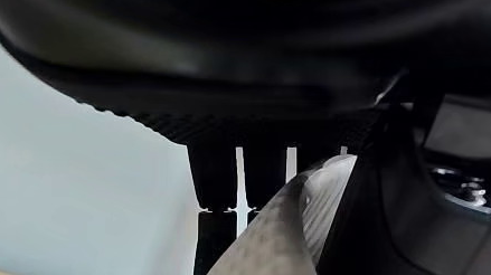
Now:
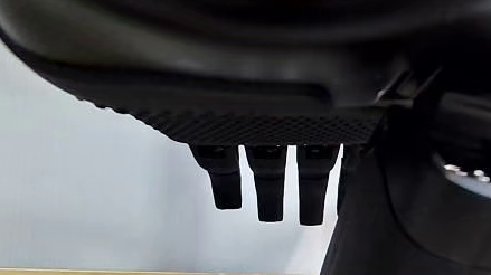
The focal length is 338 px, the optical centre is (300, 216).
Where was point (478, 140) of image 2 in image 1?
on the gripper
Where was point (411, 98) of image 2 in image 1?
on the gripper
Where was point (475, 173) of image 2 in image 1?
on the gripper
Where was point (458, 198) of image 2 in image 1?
on the gripper
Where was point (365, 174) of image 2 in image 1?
on the gripper
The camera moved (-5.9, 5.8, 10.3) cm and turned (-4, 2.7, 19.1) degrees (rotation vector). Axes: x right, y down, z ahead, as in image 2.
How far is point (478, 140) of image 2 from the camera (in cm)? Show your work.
Match in image 1: it moves with the camera, so can't triangulate
Depth by eye ~ 5.6 cm
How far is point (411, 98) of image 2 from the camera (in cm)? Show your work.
Match in image 1: it moves with the camera, so can't triangulate
Depth by eye ~ 5.7 cm
